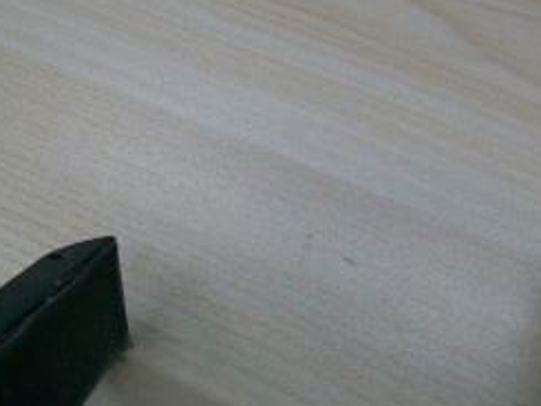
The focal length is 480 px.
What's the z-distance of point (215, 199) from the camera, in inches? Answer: approximately 4.5 inches
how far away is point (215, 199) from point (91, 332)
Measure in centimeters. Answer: approximately 4.7 centimeters
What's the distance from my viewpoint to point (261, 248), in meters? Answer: approximately 0.107 meters
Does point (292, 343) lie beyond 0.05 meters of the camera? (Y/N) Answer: Y
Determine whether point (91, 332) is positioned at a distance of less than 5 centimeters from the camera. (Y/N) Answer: N
